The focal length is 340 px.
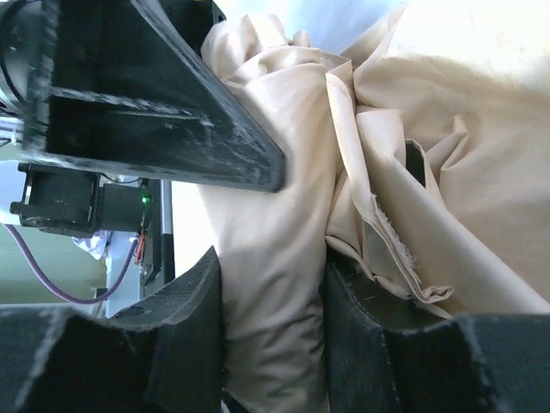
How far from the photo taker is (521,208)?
107mm

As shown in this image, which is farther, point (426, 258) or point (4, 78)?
point (4, 78)

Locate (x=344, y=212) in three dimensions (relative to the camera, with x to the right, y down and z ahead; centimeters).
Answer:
(2.4, 0.2, 12.4)

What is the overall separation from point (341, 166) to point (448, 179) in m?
0.040

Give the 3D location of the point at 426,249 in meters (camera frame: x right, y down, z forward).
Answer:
(0.052, 0.016, 0.117)

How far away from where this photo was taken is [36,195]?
1.221 ft

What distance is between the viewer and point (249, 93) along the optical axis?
12.8cm

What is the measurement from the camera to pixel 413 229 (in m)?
0.119

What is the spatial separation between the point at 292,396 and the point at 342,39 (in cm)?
17.5

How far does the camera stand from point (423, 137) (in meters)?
0.140

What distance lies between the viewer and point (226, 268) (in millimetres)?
119

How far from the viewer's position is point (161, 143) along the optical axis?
0.410 feet

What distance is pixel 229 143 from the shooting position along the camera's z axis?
0.120 m

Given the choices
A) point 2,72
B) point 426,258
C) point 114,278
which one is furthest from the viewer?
point 114,278

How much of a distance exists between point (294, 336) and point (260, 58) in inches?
4.16

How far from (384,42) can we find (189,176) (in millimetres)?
107

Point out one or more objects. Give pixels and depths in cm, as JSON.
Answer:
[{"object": "umbrella", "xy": [447, 155], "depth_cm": 13.1}]

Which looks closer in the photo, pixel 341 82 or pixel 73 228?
pixel 341 82
